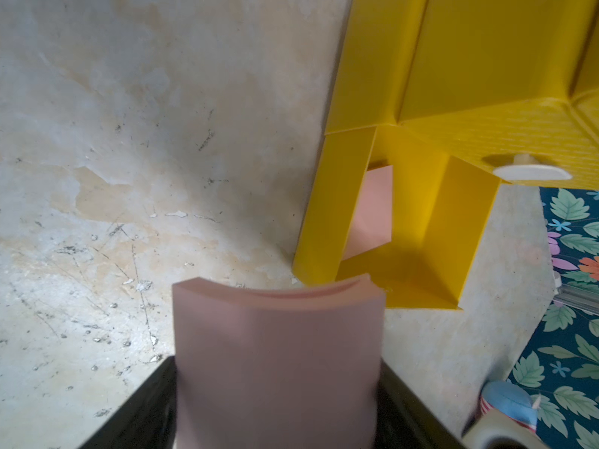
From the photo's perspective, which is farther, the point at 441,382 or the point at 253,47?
the point at 441,382

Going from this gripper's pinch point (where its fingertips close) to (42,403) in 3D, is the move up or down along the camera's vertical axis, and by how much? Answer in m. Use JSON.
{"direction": "down", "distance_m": 0.063}

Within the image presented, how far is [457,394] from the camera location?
491 millimetres

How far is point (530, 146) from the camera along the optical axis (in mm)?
147

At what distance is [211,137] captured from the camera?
0.181 m

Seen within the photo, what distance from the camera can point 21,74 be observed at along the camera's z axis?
12.4 centimetres

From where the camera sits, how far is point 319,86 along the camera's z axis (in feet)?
0.720

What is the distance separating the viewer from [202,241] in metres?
0.191

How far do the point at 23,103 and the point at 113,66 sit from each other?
0.052m

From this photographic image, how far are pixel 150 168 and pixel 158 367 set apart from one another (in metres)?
0.129

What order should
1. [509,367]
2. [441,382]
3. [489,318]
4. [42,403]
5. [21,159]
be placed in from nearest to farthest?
1. [21,159]
2. [42,403]
3. [441,382]
4. [489,318]
5. [509,367]

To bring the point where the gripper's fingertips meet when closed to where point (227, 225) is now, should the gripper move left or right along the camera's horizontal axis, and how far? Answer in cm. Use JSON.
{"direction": "left", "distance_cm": 5.1}

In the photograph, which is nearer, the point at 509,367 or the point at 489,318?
the point at 489,318

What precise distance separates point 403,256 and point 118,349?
0.283 meters

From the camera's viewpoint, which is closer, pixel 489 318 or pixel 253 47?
pixel 253 47

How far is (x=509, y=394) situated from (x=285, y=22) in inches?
25.77

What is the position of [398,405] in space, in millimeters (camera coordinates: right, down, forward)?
(27, 47, 72)

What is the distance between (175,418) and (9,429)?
174 millimetres

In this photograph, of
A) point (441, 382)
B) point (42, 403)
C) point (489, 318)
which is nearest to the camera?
point (42, 403)

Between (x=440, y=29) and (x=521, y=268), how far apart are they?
55.3cm

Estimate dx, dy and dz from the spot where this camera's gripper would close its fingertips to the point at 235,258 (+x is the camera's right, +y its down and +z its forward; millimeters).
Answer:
(-47, -24, 114)

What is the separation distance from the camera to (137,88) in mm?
152

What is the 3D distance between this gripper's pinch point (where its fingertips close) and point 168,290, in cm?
12.9

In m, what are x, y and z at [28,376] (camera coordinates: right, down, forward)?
(-0.178, 0.093, 0.147)

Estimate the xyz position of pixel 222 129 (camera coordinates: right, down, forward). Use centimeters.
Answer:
(-5.8, -6.7, 18.4)

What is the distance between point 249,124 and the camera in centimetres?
19.4

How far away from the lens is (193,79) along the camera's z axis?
0.168 meters
